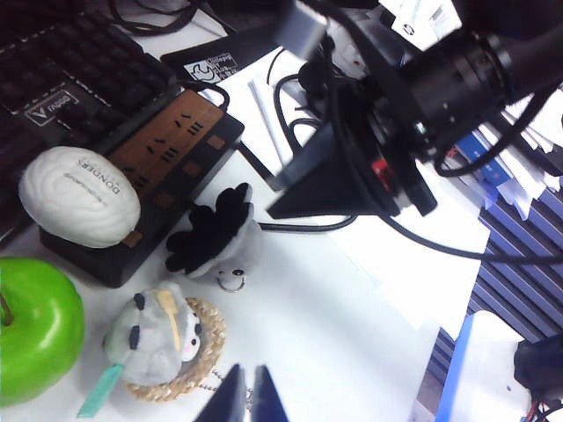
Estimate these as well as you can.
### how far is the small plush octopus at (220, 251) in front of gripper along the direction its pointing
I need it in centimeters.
17.6 cm

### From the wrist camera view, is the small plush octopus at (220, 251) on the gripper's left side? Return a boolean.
True

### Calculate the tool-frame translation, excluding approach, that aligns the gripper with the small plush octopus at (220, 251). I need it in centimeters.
Left 4.3 cm; down 8.7 cm

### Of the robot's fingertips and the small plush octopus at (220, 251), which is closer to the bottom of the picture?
The robot's fingertips

